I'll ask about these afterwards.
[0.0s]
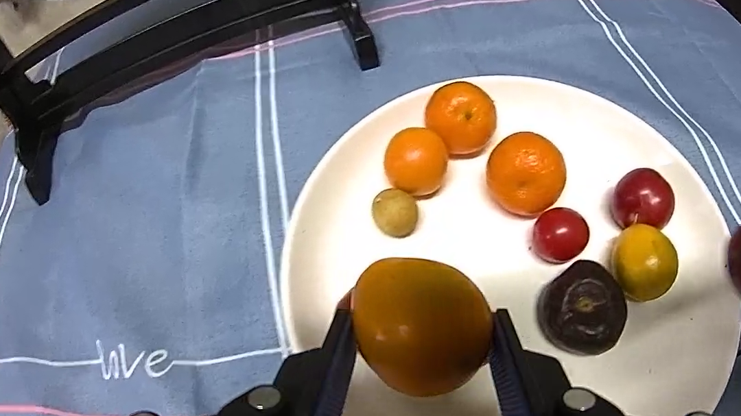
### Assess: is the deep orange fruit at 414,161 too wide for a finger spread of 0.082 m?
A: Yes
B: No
B

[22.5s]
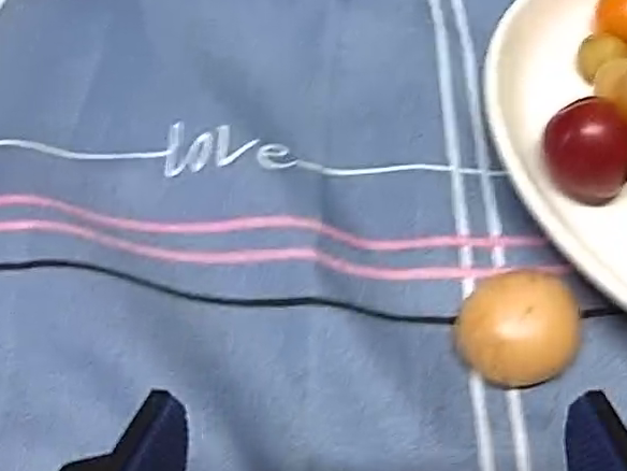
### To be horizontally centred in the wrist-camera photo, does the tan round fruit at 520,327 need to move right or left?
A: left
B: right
A

